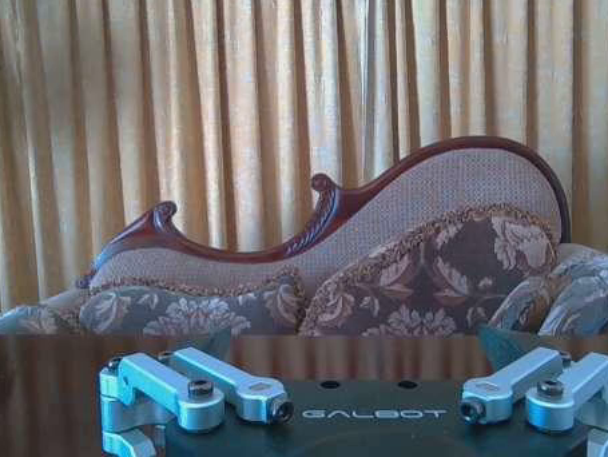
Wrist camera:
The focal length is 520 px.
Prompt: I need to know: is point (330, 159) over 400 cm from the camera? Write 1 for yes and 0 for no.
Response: 0

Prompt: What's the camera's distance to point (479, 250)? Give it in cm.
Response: 145

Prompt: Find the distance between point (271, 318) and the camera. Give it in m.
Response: 1.58

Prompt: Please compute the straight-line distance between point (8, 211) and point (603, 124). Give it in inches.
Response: 108

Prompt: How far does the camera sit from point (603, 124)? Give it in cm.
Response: 214

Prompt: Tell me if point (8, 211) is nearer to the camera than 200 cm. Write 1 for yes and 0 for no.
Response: 0

